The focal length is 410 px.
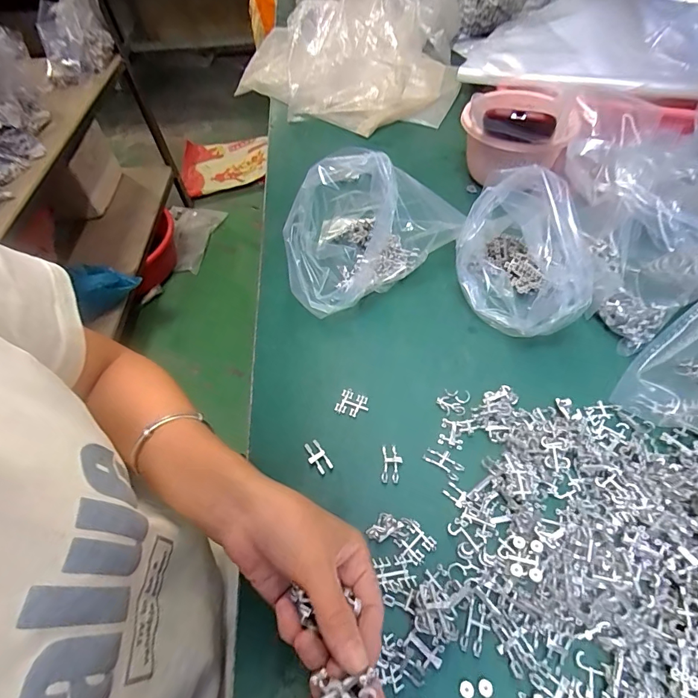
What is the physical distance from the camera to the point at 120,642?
0.661 feet

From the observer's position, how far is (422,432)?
380 mm

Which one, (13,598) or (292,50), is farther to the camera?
(292,50)

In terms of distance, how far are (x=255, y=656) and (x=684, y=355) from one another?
0.45 m

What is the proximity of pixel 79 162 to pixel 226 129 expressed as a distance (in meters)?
1.06

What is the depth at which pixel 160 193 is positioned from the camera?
1.54 m

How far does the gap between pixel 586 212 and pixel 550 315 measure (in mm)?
227

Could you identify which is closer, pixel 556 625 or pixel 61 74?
pixel 556 625

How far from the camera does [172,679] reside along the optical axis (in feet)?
0.79

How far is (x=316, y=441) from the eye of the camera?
1.229ft

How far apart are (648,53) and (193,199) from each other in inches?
67.15

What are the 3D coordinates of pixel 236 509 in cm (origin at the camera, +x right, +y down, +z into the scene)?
(-6.9, 9.9, 24.9)

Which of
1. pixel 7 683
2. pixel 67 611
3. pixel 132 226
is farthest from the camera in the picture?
pixel 132 226

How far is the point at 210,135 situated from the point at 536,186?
2.19m

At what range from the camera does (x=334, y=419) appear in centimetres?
39.0

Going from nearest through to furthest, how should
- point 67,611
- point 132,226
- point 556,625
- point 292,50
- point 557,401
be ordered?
point 67,611 < point 556,625 < point 557,401 < point 292,50 < point 132,226

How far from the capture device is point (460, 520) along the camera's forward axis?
0.33 m

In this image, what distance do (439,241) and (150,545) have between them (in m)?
0.42

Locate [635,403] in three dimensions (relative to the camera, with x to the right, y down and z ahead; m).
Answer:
(0.270, 0.051, 0.382)

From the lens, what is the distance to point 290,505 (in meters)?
0.25

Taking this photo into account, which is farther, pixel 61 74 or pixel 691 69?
pixel 61 74

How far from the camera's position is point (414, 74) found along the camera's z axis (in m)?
0.74

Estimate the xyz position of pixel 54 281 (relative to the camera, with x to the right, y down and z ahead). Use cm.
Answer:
(-22.0, -5.0, 30.3)
